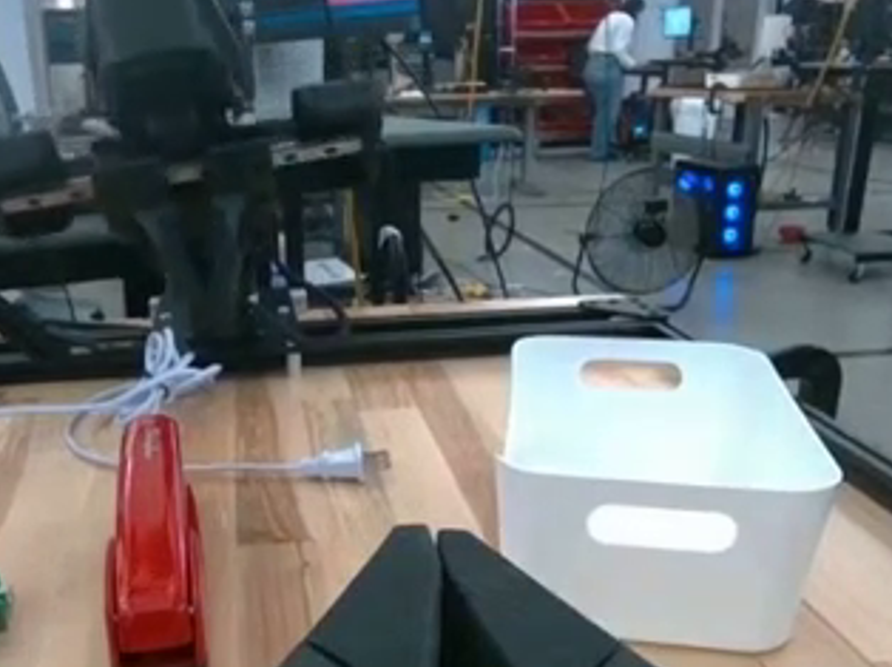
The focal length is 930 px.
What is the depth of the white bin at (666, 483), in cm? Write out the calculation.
Physical span ~ 12.8 cm
Edge pixels: (502, 475), (830, 507)
Span in the image = sqrt((830 - 502)**2 + (507 - 475)**2) = 330 px
Distance = focal length * physical span / span in the image = 930 * 12.8 / 330 = 36.1 cm
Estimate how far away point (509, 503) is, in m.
0.401
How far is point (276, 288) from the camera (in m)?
0.799
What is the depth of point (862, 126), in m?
4.450
